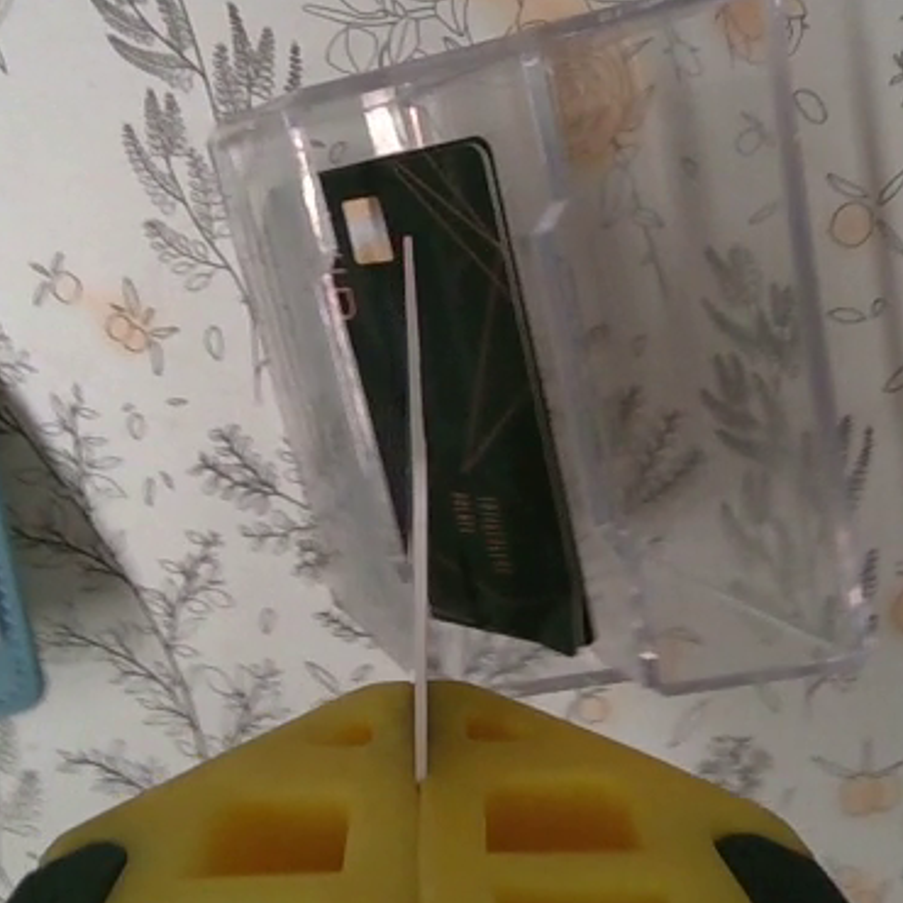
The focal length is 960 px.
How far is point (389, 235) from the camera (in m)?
0.148
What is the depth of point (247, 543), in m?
0.200
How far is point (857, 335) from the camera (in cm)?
19.9
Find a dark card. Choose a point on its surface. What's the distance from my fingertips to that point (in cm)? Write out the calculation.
Where the fingertips would meet: at (417, 730), depth ≈ 9.3 cm
Dark card: at (503, 552), depth ≈ 15.6 cm
Ahead = object depth − fingertip depth = 15.6 − 9.3 = 6.3 cm
Right of the fingertips ≈ 1.5 cm
Down from the fingertips ≈ -0.5 cm
Total distance = √(ahead² + right² + down²) = √(6.3² + 1.5² + (-0.5)²) = 6.5 cm
